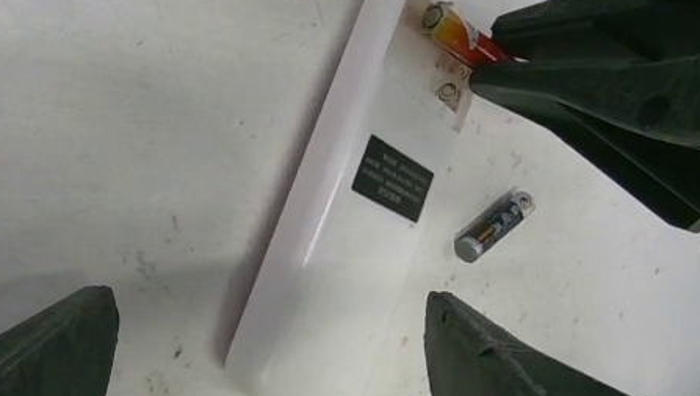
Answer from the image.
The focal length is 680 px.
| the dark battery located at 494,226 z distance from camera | 11in |
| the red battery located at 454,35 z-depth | 8in |
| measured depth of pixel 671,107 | 6in |
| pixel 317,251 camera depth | 8in |
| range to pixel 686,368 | 20in |
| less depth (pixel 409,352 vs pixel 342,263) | pixel 342,263 |
